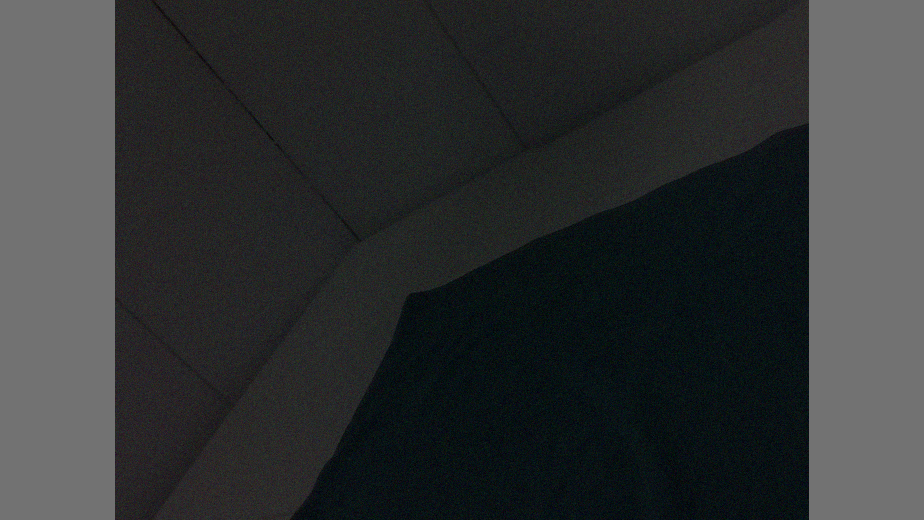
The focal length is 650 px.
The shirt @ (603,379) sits 444 millimeters from the camera.
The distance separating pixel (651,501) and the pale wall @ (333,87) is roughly 828 millimeters.
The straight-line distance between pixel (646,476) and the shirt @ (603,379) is 95 millimeters.
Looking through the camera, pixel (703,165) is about 594 millimeters away.
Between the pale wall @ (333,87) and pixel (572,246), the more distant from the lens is the pale wall @ (333,87).
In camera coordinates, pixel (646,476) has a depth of 357 millimeters.
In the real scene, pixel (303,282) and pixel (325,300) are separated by 77 millimeters, point to point.
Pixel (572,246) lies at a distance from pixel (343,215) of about 638 millimeters.
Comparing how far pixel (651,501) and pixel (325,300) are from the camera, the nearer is pixel (651,501).
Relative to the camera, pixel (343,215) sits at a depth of 1172 millimeters.
